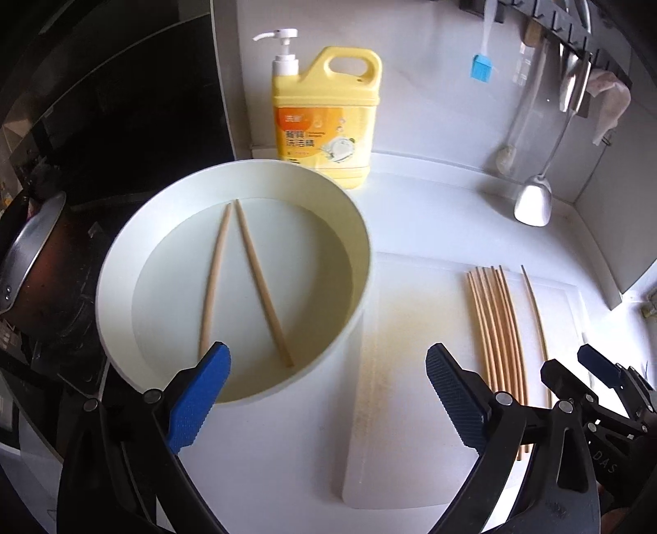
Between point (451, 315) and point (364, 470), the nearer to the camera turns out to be point (364, 470).
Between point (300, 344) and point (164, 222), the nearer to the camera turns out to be point (300, 344).
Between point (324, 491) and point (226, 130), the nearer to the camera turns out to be point (324, 491).
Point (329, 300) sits 243 mm from the camera.
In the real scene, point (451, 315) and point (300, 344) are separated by 161 mm, point to point.
